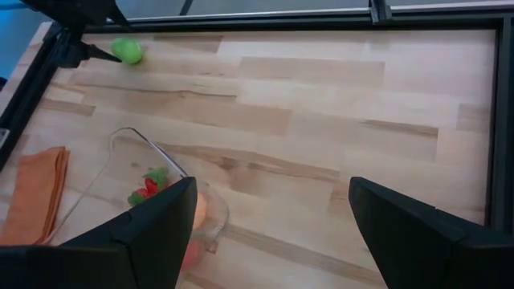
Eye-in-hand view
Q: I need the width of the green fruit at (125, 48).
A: about 60 mm
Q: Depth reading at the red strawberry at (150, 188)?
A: about 381 mm
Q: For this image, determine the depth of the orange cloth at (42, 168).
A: about 506 mm
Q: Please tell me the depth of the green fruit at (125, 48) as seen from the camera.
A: about 507 mm
